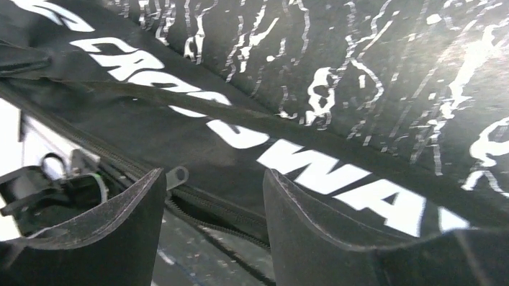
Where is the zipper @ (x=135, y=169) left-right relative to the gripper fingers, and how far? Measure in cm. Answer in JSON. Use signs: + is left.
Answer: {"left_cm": 5}
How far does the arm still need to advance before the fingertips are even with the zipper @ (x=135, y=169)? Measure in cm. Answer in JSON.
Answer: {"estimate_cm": 3}
